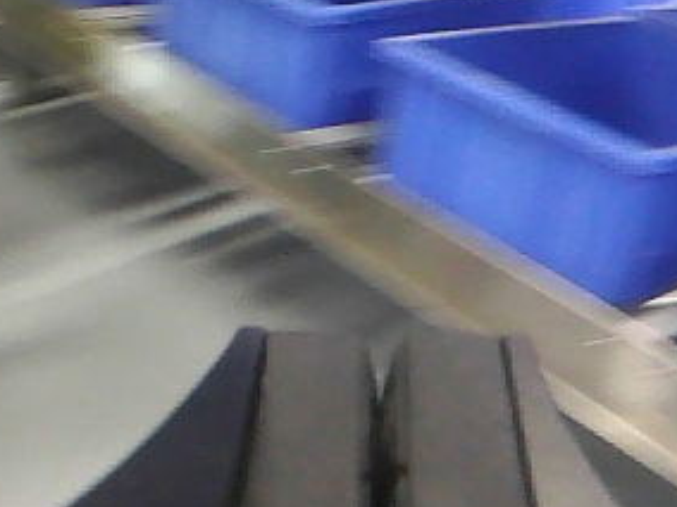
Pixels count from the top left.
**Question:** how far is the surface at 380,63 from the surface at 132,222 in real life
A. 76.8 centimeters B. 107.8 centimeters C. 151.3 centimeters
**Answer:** B. 107.8 centimeters

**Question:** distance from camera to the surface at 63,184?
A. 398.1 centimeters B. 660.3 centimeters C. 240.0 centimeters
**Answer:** C. 240.0 centimeters

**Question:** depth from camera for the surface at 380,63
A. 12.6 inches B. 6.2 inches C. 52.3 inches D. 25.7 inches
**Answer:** C. 52.3 inches

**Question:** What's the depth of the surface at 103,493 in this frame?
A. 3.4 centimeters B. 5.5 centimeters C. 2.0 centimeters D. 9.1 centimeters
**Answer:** D. 9.1 centimeters

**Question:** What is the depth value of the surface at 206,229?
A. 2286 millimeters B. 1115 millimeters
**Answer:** A. 2286 millimeters

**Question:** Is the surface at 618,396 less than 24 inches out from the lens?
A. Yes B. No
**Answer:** B. No

